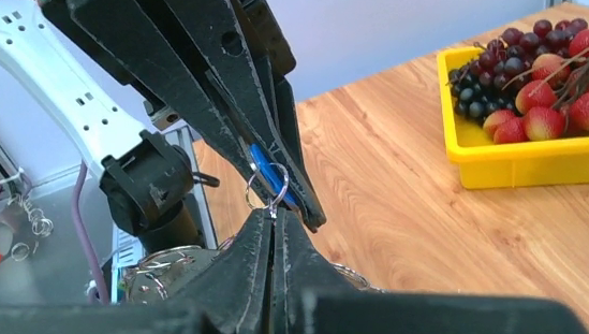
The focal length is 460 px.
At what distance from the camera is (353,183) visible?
0.573m

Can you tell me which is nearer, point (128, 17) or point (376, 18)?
point (128, 17)

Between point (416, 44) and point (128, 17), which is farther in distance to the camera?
point (416, 44)

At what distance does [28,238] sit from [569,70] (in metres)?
0.713

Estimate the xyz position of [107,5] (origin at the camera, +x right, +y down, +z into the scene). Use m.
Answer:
(-0.062, -0.053, 0.148)

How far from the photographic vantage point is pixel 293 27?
753 mm

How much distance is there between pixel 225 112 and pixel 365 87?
0.607 meters

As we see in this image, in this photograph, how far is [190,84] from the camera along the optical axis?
172mm

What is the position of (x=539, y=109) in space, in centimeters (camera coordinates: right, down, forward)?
(25.2, -6.0, 48.5)

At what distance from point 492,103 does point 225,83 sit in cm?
48.4

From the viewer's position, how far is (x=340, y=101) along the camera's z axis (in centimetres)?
74.1

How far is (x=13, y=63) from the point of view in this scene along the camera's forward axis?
424 millimetres

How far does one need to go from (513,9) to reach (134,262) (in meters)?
0.785

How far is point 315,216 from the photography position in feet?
0.618

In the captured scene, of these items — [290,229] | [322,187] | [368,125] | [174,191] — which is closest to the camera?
[290,229]

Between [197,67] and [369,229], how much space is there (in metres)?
0.366

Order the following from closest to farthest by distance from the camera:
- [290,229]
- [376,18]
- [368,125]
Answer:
[290,229] → [368,125] → [376,18]

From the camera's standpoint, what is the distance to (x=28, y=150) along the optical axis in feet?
2.375

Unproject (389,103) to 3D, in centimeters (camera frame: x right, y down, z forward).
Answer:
(14.3, -9.6, 70.1)

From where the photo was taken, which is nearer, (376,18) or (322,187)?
(322,187)

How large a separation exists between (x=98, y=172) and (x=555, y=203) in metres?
0.456

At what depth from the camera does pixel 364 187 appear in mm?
564

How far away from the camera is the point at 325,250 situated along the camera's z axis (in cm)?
49.5
